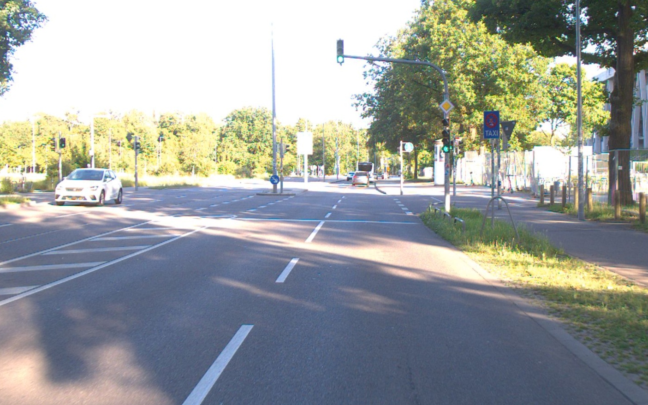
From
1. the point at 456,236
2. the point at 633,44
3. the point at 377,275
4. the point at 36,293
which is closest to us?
the point at 36,293

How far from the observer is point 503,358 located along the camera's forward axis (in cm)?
629

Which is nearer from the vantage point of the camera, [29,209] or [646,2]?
[646,2]

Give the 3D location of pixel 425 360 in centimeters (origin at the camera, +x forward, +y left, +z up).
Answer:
(625, -85, -125)

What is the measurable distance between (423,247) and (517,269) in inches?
155

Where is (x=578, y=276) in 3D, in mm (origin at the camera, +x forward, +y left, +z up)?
(10679, -3701, -1021)

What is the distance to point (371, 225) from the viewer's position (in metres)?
21.5

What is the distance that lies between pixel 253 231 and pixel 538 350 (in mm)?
12828

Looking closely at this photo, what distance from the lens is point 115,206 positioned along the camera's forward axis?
2903 centimetres

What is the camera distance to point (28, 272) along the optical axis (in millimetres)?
11268

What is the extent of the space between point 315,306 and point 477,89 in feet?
234

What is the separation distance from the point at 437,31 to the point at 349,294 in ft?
219

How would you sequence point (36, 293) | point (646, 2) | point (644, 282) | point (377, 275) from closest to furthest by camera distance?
point (36, 293) < point (644, 282) < point (377, 275) < point (646, 2)

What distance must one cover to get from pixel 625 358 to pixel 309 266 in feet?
21.4

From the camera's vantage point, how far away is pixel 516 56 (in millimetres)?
69593

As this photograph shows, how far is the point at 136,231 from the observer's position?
1830cm

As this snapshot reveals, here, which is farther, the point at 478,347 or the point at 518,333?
the point at 518,333

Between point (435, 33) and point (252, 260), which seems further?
point (435, 33)

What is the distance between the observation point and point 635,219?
20587 millimetres

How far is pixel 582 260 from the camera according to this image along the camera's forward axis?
12510mm

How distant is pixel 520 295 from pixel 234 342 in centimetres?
426

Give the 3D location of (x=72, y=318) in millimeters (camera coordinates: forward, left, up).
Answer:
(7932, 2594, -1134)

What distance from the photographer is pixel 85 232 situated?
58.9 feet
